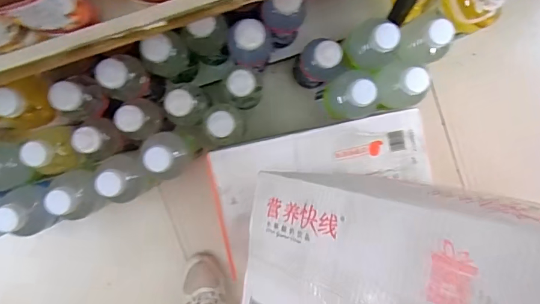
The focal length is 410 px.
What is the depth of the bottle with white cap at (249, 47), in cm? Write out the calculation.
Edge pixels: (250, 18), (250, 68)
Actual size ≈ 8.0 cm
Size in the image = 68 − 18 = 50 px
Depth = focal length × actual size ÷ size in the image = 410 × 8.0 ÷ 50 = 65.6 cm
